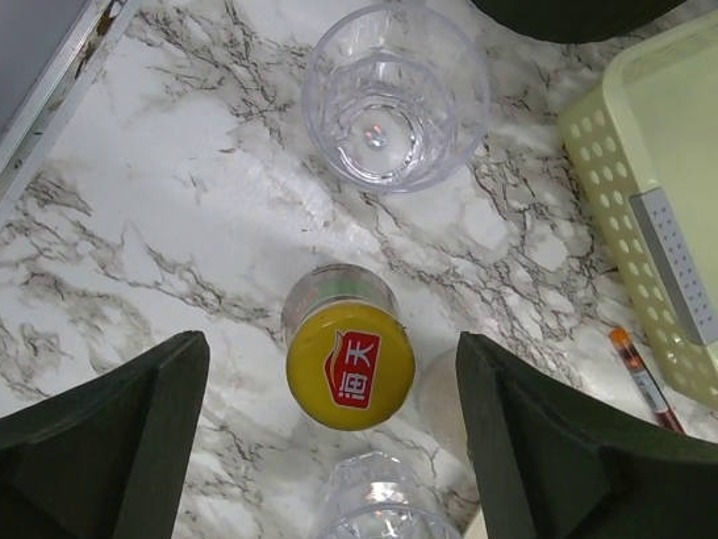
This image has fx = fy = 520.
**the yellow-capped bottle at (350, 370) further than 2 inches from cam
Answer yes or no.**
Yes.

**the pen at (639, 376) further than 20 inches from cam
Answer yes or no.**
No.

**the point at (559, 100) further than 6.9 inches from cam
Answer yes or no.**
Yes.

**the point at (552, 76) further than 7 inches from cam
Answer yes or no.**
Yes.

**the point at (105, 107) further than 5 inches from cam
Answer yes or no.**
Yes.

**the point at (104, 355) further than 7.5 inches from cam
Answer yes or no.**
Yes.

